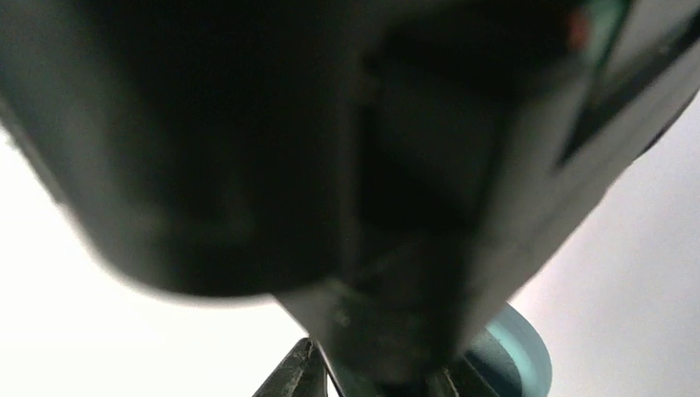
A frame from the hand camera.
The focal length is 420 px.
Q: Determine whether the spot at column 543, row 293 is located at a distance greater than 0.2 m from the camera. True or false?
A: True
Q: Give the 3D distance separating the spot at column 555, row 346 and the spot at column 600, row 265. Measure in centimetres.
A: 8.3
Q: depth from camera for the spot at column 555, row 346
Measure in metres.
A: 0.361
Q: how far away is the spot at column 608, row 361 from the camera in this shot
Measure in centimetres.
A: 35.1
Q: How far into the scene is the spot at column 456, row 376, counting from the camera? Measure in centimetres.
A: 6.8
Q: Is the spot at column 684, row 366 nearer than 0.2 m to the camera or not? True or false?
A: False
